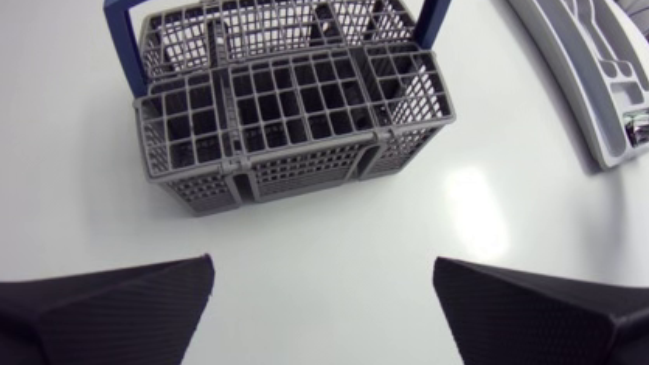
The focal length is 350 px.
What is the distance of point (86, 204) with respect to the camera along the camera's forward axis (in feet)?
0.99

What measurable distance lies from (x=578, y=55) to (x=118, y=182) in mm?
653

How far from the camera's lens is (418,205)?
343 millimetres

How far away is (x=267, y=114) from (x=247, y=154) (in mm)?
49

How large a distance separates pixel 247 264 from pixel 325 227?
7.9 centimetres

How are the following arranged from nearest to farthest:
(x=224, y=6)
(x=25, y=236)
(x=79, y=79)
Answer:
(x=224, y=6), (x=25, y=236), (x=79, y=79)

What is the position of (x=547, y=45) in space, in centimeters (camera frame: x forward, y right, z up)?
(41.8, 33.1, 20.2)

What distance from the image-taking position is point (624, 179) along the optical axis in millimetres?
397

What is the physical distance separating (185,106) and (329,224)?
17.0 cm

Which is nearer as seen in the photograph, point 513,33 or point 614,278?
point 614,278

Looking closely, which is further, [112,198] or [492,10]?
[492,10]

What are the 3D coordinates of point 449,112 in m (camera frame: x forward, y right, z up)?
(0.240, 0.091, 0.050)

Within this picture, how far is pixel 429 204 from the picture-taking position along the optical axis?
1.131 ft

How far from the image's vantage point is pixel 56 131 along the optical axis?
0.32 metres

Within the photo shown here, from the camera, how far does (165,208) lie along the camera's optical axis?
1.021 ft

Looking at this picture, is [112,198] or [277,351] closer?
[277,351]

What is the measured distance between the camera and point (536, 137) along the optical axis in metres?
0.39

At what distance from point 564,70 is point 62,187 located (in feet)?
2.14

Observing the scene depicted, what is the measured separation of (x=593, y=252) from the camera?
1.156 feet

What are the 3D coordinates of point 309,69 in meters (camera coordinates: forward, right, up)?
(0.238, -0.010, 0.080)

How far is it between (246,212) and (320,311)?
114mm

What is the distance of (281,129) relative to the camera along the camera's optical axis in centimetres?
22.9

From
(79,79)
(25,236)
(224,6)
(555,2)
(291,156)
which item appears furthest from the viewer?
(555,2)
